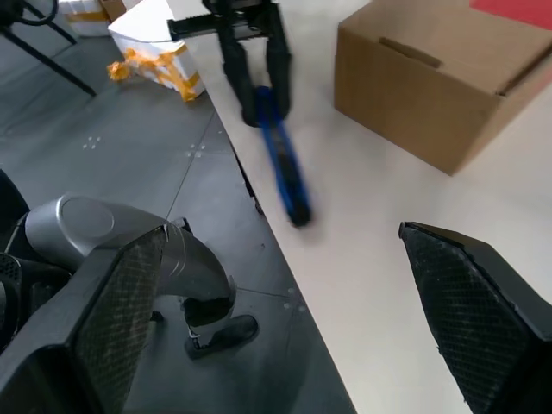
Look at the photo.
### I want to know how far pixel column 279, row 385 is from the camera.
884 mm

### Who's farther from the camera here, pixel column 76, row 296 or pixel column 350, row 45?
pixel column 350, row 45

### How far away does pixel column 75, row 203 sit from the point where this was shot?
327 mm

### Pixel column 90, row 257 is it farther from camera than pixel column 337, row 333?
no

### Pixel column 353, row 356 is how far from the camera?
161 mm

